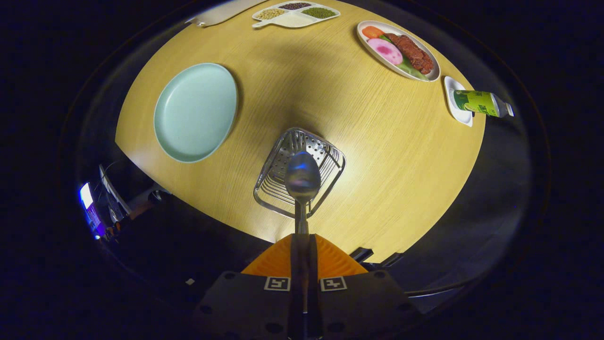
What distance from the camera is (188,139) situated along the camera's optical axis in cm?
23.1

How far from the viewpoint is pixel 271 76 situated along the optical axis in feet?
0.652

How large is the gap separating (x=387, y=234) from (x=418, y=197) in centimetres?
13.1

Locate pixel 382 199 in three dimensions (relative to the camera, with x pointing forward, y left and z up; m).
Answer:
(0.281, -0.153, -0.052)

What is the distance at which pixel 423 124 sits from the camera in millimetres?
221

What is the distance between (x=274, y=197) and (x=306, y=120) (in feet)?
0.528

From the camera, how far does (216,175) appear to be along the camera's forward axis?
0.265m

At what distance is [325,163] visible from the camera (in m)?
0.247

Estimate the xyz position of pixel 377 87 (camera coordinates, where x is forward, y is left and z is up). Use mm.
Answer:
(202, -122, 175)

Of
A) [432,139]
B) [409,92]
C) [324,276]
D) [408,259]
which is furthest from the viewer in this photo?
[408,259]

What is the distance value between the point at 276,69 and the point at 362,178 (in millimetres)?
264

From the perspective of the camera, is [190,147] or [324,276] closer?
[324,276]

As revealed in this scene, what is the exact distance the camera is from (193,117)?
8.45 inches

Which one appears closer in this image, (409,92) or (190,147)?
(409,92)

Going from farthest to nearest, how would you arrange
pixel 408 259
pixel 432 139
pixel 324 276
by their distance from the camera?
pixel 408 259
pixel 432 139
pixel 324 276

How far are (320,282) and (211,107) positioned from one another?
0.305 meters

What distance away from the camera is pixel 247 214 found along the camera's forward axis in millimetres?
294

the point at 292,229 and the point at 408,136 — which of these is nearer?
the point at 408,136

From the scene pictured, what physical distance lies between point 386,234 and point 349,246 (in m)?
0.098

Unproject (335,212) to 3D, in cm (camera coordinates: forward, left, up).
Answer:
(29.2, -5.8, -8.2)

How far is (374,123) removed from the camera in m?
0.227

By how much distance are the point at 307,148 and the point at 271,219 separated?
0.178 meters

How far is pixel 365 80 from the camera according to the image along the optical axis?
0.199 metres
